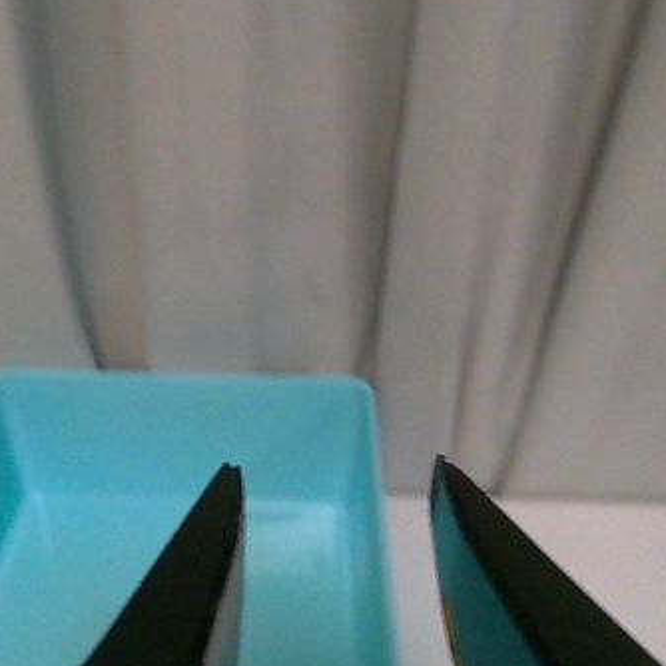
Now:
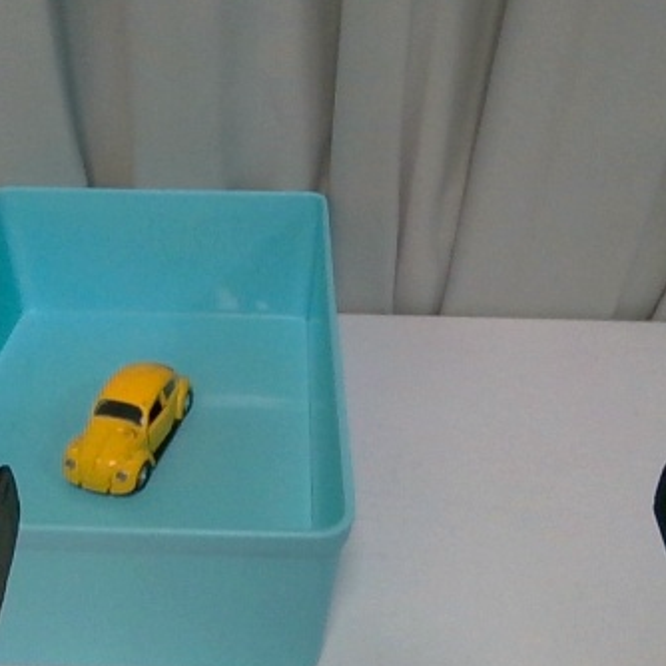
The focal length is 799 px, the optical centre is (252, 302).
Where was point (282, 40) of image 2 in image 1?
[319, 221]
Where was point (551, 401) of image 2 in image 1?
[635, 617]
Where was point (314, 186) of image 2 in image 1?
[356, 367]
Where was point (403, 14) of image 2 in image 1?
[466, 204]
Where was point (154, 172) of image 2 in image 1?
[172, 356]
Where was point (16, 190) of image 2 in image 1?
[16, 375]
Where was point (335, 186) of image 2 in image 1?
[382, 371]
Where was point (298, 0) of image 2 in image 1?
[338, 179]
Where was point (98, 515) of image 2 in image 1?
out of view
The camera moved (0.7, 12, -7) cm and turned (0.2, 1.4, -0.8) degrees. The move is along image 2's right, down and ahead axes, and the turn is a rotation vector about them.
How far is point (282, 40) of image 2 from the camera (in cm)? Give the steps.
Match in image 1: (319, 221)
Lens distortion: small
Corrected for the turn = (319, 221) rotated by (-0.2, -1.4, 0.8) degrees = (300, 225)
Disparity in y = 225 - 40 = 185 px
Pixels from centre = 225 - 302 = -77 px
Depth = (focal length * move down - pixels from centre * move ahead) / disparity = (799 * 12 - (-77) * (-7)) / 185 = (9588 - 539) / 185 = 9049 / 185 = 48.9 cm
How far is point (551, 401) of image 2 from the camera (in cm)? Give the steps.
Match in image 1: (635, 617)
Lens distortion: small
Corrected for the turn = (635, 617) rotated by (-0.2, -1.4, 0.8) degrees = (607, 622)
Disparity in y = 622 - 401 = 221 px
Pixels from centre = 622 - 302 = 320 px
Depth = (focal length * move down - pixels from centre * move ahead) / disparity = (799 * 12 - 320 * (-7)) / 221 = (9588 - (-2240)) / 221 = 11828 / 221 = 53.5 cm
